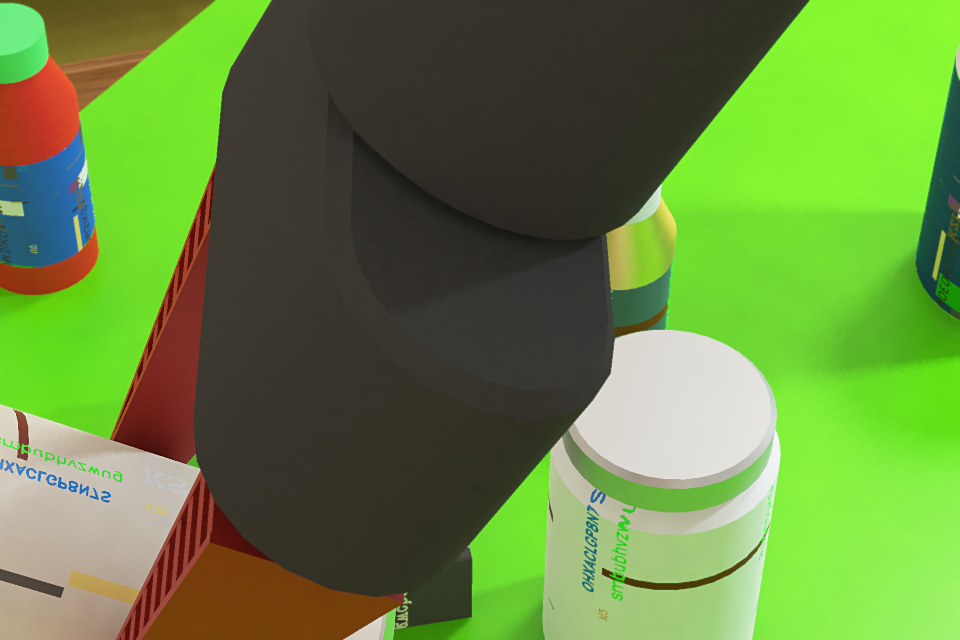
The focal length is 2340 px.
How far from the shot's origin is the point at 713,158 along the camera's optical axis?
38.25 inches

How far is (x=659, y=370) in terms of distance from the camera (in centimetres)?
72.6

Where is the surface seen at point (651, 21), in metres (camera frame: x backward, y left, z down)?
(-0.363, -0.027, -0.046)

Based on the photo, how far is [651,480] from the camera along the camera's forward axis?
696mm

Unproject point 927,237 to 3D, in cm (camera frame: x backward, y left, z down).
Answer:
(-90.1, -17.2, -3.2)

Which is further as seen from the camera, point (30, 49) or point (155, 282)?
point (155, 282)

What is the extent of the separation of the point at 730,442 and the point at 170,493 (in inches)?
9.52

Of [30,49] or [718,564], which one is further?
[30,49]

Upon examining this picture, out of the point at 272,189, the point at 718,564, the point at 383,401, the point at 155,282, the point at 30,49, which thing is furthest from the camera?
the point at 155,282

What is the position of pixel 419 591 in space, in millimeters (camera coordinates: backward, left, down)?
(-788, 20, 91)

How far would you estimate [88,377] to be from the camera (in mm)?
882

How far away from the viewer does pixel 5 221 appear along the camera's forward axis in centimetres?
88.4

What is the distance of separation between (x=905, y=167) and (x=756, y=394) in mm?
279

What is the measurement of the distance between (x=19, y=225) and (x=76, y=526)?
41.0 cm

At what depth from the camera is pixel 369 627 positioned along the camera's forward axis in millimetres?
516

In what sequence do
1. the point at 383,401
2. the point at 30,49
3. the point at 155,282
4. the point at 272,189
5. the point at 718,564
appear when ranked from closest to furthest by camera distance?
the point at 383,401, the point at 272,189, the point at 718,564, the point at 30,49, the point at 155,282

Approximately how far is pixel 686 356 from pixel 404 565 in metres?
0.337

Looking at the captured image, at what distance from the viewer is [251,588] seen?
0.426 metres

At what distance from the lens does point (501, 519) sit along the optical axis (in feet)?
2.742

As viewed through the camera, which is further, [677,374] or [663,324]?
[663,324]

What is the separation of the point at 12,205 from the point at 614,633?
0.291 meters

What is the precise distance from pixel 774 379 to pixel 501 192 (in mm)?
509

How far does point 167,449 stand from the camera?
21.45 inches
